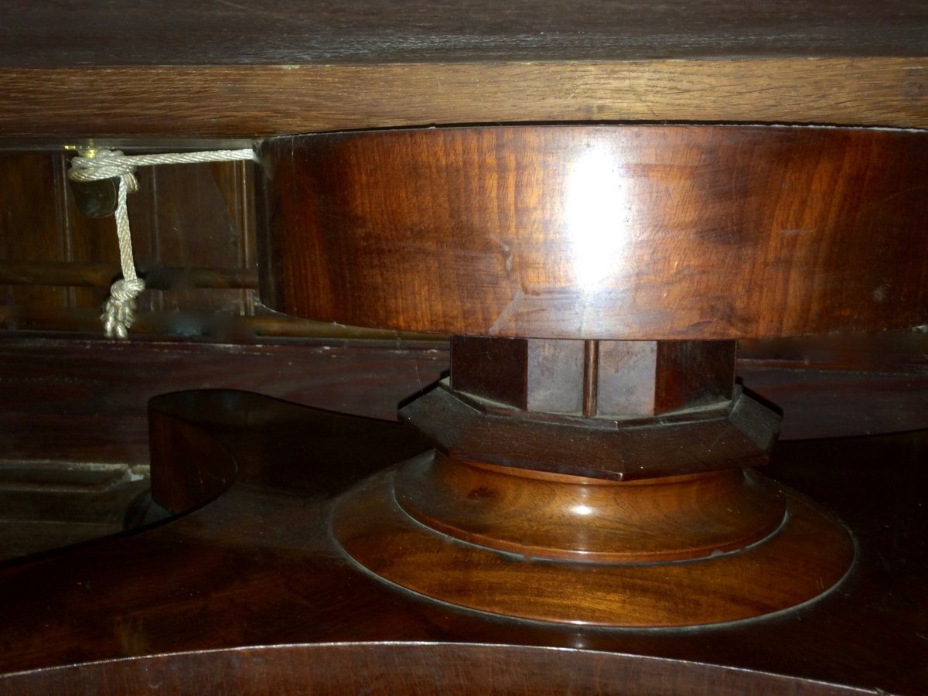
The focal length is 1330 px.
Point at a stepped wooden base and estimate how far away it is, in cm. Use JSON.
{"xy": [604, 564], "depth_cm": 87.2}
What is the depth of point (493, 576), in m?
0.864
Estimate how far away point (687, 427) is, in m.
0.892
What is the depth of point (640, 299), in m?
0.772
